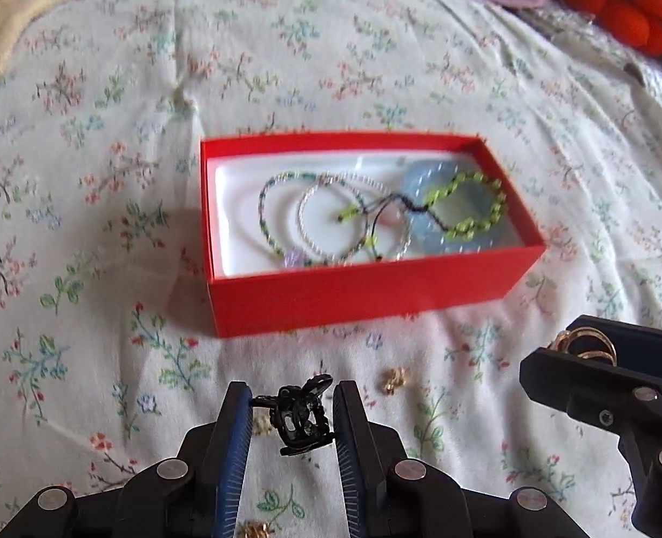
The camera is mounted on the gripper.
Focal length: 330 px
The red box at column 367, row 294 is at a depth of 19 cm.
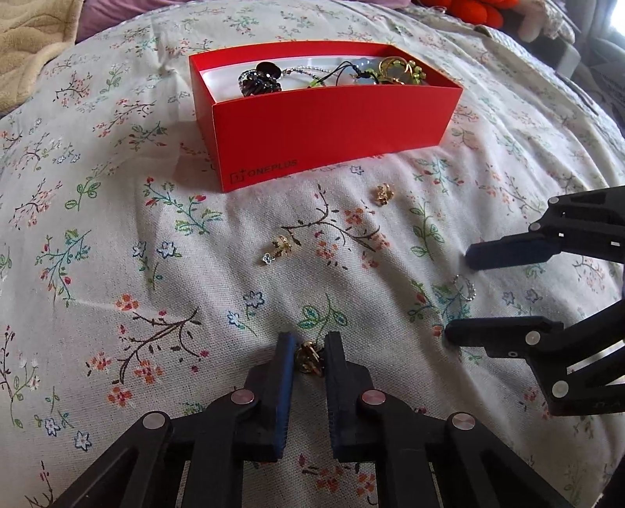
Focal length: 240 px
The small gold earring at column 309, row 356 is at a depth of 11 cm.
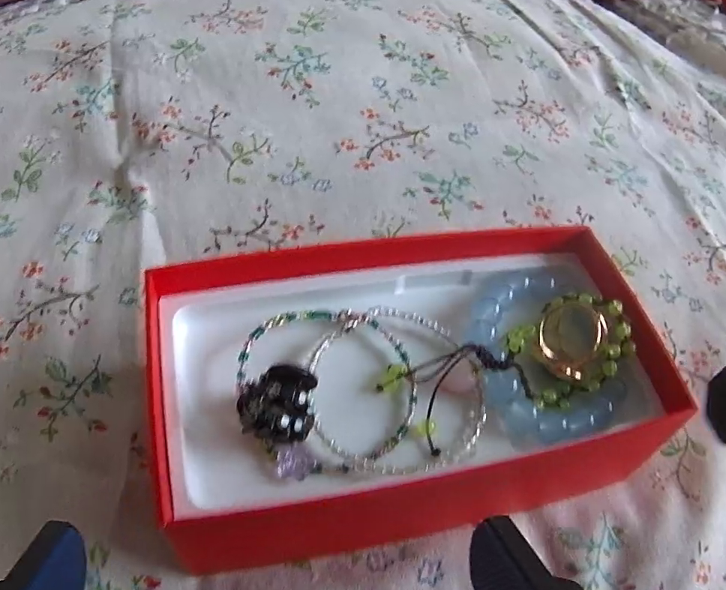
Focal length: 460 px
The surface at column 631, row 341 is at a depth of 19 cm.
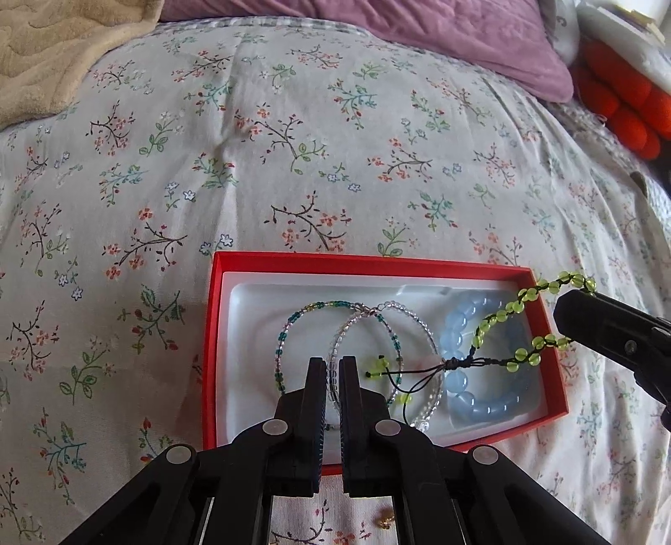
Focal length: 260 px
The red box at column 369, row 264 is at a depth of 14 cm.
